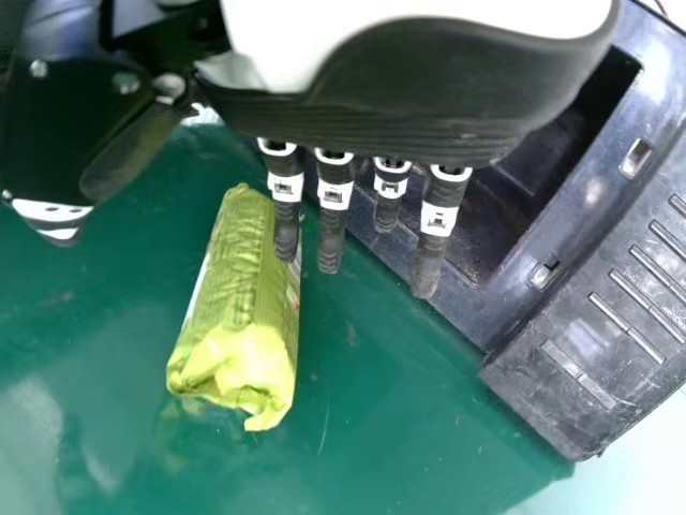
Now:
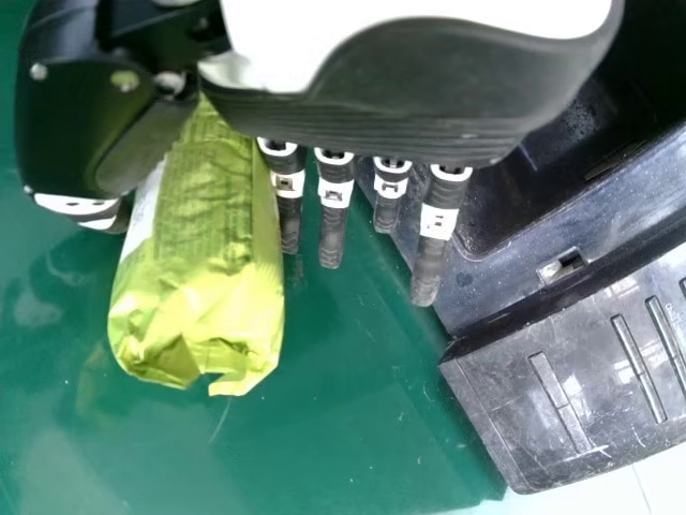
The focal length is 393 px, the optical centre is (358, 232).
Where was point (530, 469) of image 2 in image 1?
[576, 436]
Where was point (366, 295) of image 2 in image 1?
[407, 338]
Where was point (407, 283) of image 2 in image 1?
[440, 322]
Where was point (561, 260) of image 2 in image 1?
[546, 265]
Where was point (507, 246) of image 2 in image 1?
[501, 270]
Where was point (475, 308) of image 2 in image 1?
[495, 324]
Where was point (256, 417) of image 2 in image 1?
[347, 434]
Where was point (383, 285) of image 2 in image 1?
[419, 328]
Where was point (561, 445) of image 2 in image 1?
[591, 408]
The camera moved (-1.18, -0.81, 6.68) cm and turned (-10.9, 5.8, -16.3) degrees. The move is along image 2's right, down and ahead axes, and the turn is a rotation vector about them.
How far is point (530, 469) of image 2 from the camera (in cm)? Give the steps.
In image 1: (576, 436)
Lens distortion: too large to triangulate
Depth ≈ 17.5 cm
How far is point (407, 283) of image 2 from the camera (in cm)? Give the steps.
In image 1: (440, 322)
Lens distortion: small
Corrected for the turn = (440, 322) rotated by (10.9, -5.8, 16.3) degrees = (381, 259)
Shift in x = 381 − 407 = -26 px
Pixels from centre = 381 − 358 = 23 px
Depth = (focal length × move right − pixels from centre × move ahead) ÷ shift = (393 × (-1.18) − 23 × 6.68) ÷ (-26) = (-463.74 − 153.64) ÷ (-26) = -617.38 ÷ (-26) = 23.7 cm
